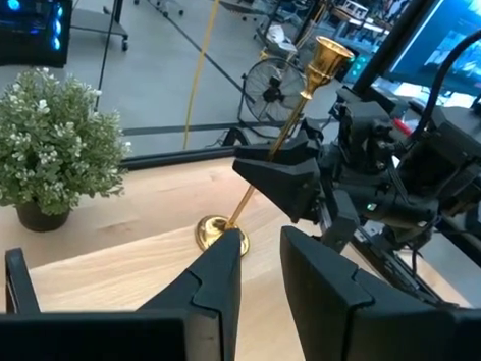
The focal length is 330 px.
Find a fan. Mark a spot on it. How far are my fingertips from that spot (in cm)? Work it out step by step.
Where the fingertips would meet: pixel (257, 238), depth ≈ 11.0 cm
Fan: pixel (275, 81), depth ≈ 273.4 cm
Forward = object depth - fingertip depth = 273.4 - 11.0 = 262.4 cm
Right of the fingertips ≈ 39.2 cm
Down from the fingertips ≈ -84.8 cm
Straight-line distance = sqrt(forward^2 + right^2 + down^2) = sqrt(262.4^2 + 39.2^2 + (-84.8)^2) = 278.5 cm
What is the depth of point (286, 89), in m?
2.70
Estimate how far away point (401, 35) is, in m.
0.93
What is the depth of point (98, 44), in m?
2.89
